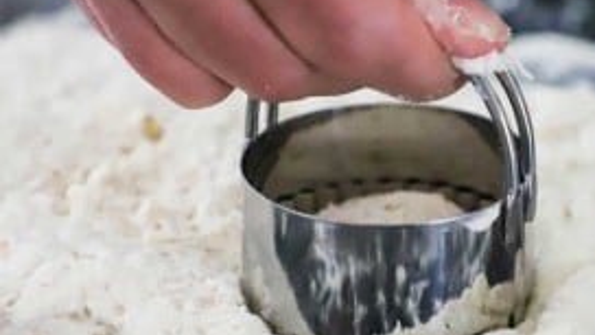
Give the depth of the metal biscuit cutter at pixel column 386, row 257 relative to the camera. 0.516 m, roughly.
